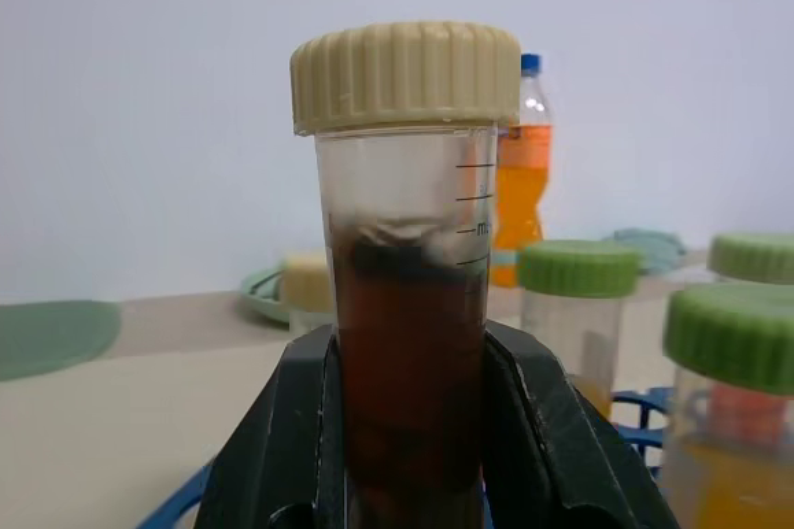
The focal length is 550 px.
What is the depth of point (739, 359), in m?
0.100
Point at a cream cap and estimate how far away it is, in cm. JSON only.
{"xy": [377, 74], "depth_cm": 6.7}
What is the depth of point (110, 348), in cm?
41.7
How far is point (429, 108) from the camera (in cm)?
6.7
